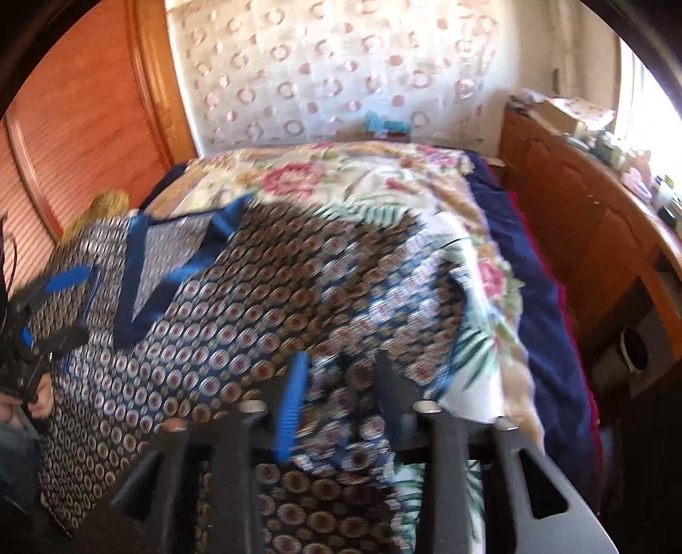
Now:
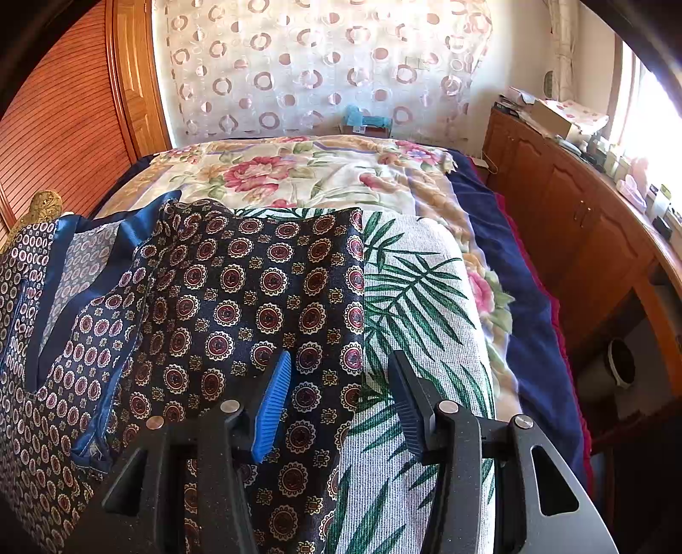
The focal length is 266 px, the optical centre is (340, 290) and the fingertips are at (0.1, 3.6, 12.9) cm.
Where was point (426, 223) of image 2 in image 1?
[441, 216]
